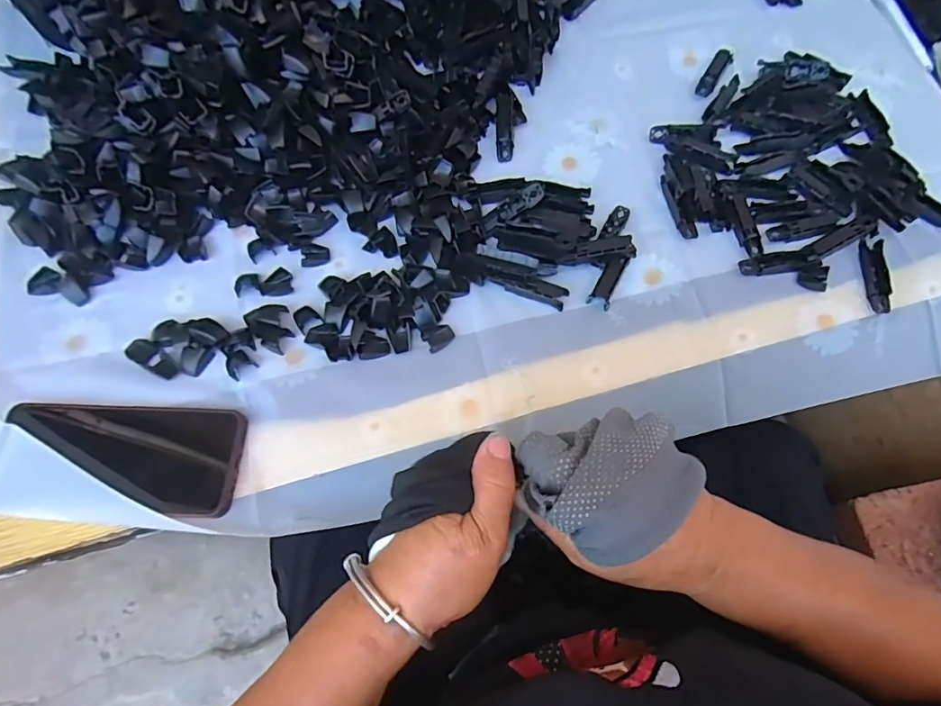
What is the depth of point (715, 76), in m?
0.483
